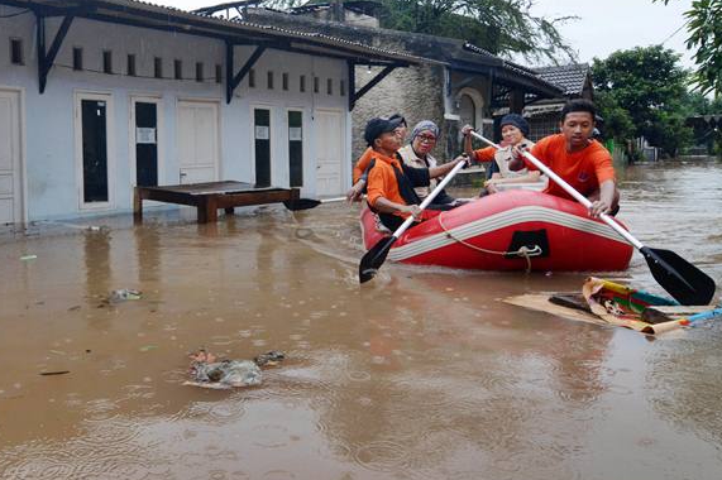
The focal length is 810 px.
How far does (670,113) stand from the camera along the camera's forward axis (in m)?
39.7

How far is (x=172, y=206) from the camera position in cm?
1326

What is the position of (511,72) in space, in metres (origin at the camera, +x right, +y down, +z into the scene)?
(3.59, -3.99, 19.40)

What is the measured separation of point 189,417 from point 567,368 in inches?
76.0

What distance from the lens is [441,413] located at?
3.47 metres

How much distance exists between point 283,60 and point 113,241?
678 centimetres

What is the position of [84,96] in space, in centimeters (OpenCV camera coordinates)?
(-388, -201, 1144)

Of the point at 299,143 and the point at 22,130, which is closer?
the point at 22,130

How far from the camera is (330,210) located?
13666 millimetres

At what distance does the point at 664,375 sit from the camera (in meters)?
4.02

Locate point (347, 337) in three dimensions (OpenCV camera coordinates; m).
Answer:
(-0.08, 0.58, 4.82)

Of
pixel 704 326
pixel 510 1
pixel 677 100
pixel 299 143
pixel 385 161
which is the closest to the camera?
pixel 704 326

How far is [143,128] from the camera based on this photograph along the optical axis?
12.3 metres

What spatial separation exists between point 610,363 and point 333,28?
16234mm

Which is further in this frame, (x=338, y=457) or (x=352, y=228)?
(x=352, y=228)

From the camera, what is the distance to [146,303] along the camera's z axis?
18.8 ft

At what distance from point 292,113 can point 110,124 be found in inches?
166

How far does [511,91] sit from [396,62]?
282 inches

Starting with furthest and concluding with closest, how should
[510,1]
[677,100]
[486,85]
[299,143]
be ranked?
[677,100], [510,1], [486,85], [299,143]

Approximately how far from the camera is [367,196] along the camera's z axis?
7.36 m

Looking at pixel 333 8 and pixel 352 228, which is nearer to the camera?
pixel 352 228

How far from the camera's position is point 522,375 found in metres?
4.02

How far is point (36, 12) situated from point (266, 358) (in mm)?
7928
